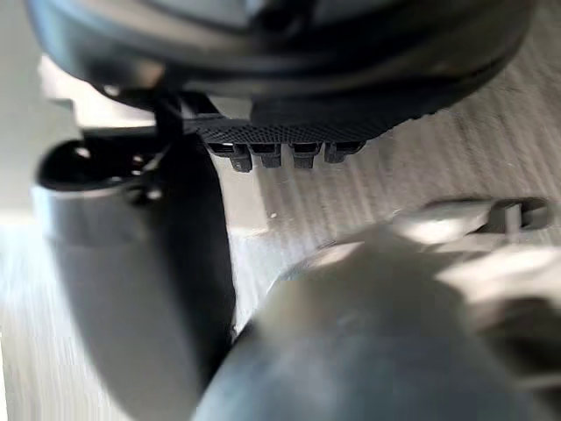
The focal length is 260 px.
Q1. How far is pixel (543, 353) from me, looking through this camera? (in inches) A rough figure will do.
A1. 3

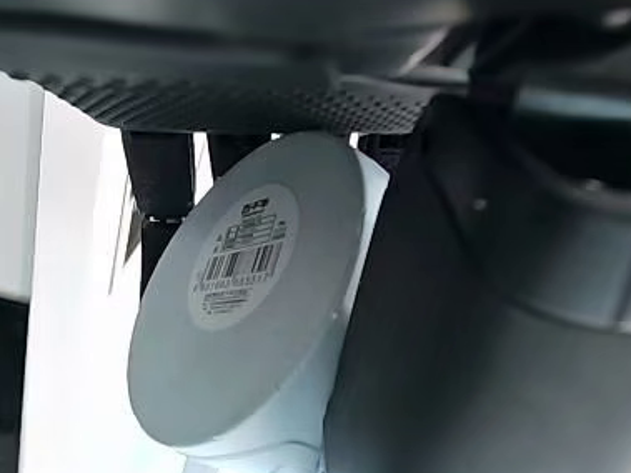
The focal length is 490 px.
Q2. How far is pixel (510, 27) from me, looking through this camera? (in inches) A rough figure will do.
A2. 2

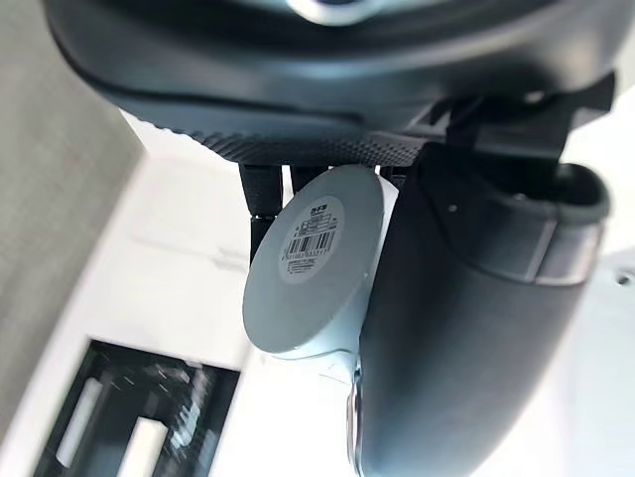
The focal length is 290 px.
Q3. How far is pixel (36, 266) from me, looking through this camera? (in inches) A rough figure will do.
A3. 40

